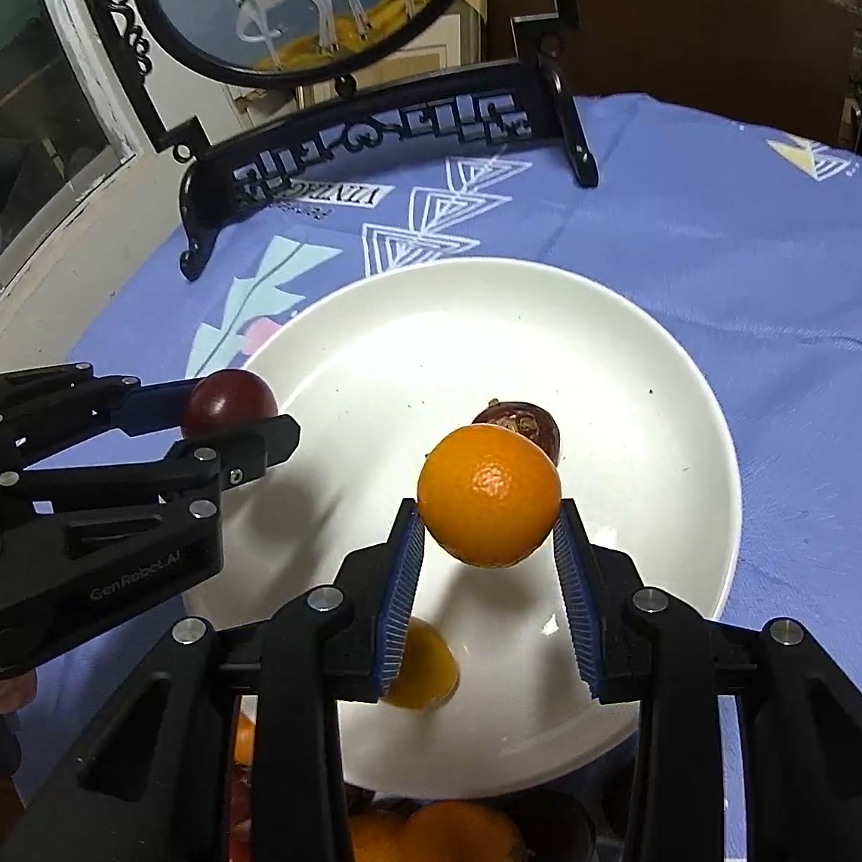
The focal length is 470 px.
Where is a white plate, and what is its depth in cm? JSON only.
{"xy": [392, 362], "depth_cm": 25.0}
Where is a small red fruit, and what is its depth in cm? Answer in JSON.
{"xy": [232, 396], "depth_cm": 14.9}
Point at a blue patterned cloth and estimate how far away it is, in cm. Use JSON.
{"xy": [854, 328], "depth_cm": 21.7}
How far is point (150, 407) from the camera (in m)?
0.139
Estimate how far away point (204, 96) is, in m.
0.925
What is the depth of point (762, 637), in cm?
6.2
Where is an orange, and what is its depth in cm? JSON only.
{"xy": [488, 492], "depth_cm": 10.2}
